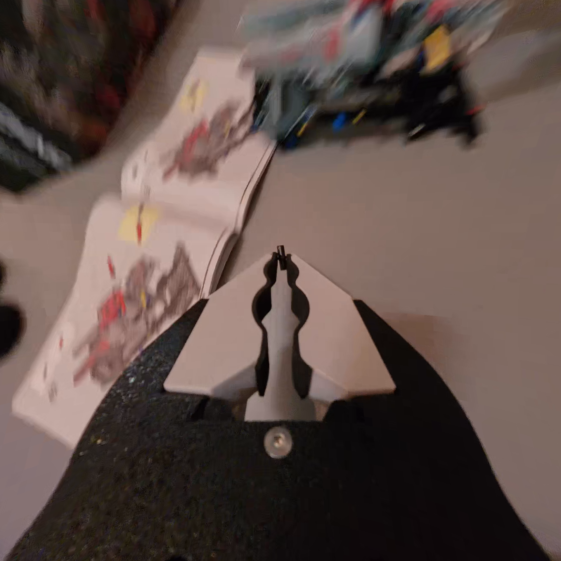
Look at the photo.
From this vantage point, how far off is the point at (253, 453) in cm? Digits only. 4.8
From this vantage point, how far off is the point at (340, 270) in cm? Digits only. 18.7
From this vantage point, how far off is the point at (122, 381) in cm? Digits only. 6.6
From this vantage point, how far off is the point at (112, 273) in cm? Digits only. 20.2
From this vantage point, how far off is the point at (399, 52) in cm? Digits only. 16.8
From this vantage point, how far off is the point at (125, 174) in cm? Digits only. 22.0
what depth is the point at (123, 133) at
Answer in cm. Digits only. 25.3
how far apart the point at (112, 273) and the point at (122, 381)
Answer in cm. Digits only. 17.2
